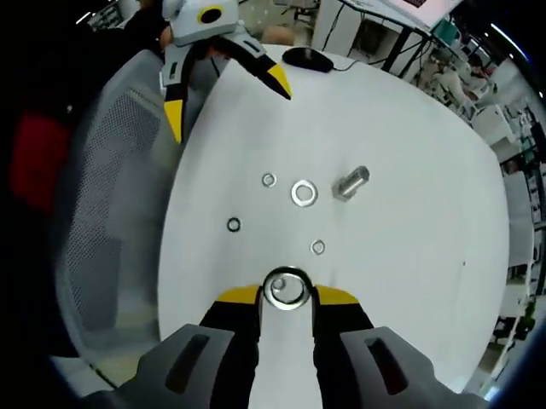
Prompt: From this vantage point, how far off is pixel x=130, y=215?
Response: 0.193 m

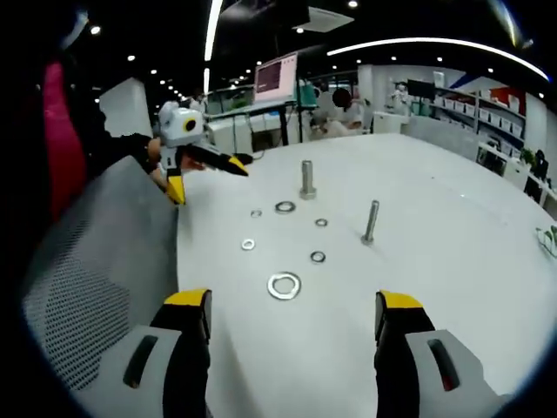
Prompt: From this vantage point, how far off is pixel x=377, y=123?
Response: 2.805 m

